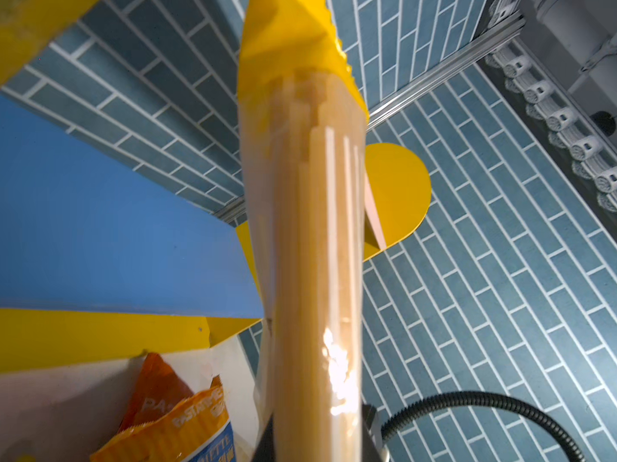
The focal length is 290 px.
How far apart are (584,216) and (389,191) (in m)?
0.441

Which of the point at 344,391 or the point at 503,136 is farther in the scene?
the point at 503,136

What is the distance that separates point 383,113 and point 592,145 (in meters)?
0.455

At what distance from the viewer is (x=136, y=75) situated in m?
0.417

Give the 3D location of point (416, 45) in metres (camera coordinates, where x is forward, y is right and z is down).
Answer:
(0.635, 0.232, -0.367)

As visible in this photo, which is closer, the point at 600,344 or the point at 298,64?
the point at 298,64

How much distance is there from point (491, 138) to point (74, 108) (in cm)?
80.4

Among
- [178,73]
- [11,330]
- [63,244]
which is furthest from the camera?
[178,73]

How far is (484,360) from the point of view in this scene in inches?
24.09

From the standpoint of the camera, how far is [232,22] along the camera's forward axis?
16.43 inches

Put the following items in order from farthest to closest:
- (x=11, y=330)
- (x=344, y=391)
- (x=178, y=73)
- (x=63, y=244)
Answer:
(x=178, y=73) > (x=11, y=330) > (x=63, y=244) > (x=344, y=391)

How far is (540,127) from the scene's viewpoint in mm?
661

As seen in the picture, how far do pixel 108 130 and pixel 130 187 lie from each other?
14.6cm

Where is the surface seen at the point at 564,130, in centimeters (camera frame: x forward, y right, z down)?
(64.6, 57.0, -20.7)

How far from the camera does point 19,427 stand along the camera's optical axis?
0.279m

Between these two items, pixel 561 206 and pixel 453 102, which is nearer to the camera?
pixel 561 206

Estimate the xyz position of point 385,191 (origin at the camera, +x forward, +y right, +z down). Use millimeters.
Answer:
(544, 145, -65)

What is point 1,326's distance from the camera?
0.301m

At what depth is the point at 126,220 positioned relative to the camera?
13.74 inches

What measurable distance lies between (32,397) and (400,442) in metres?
0.664

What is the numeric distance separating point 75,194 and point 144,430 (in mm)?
243

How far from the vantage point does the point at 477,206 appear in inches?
26.41

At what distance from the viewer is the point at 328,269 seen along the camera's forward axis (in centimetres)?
6.0
